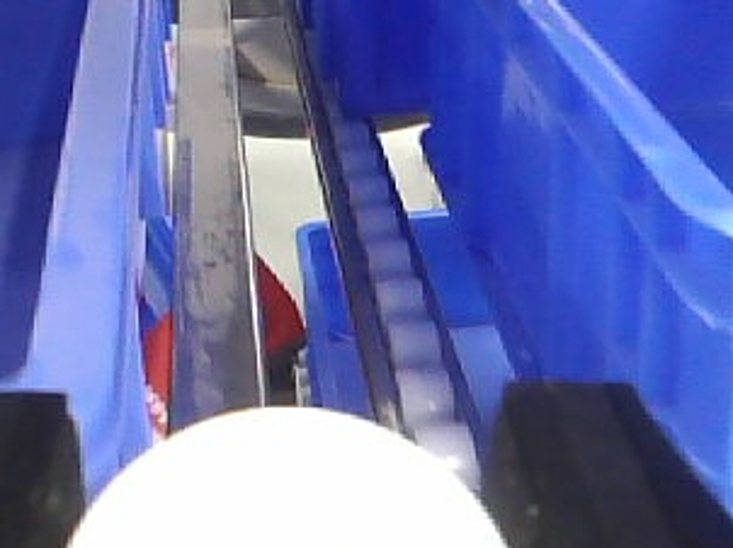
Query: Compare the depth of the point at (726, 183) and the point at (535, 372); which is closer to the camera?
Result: the point at (535, 372)
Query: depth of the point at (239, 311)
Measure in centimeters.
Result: 52.8 centimetres
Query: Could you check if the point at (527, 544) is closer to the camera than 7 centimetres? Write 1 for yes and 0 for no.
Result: 0
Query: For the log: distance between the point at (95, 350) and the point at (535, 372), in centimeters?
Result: 30.2 centimetres
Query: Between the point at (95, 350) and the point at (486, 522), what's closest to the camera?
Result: the point at (486, 522)
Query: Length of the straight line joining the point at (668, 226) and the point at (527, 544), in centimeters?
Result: 23.3 centimetres
